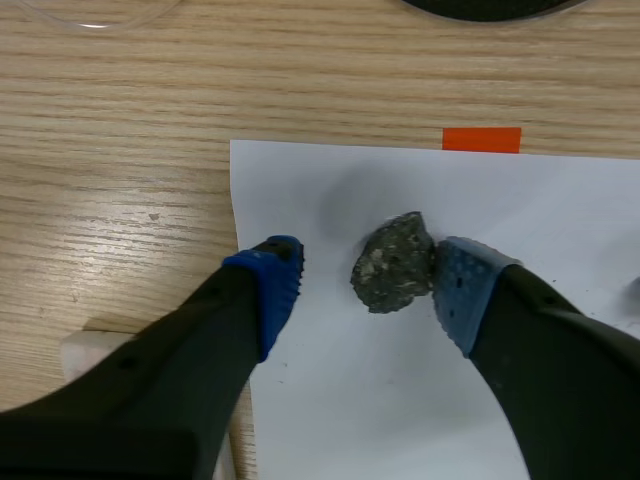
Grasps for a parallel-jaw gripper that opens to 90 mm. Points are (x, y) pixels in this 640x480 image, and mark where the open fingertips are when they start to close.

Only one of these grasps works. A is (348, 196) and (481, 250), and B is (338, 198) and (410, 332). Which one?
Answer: B

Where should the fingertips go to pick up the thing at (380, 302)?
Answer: [[332, 238], [459, 286]]

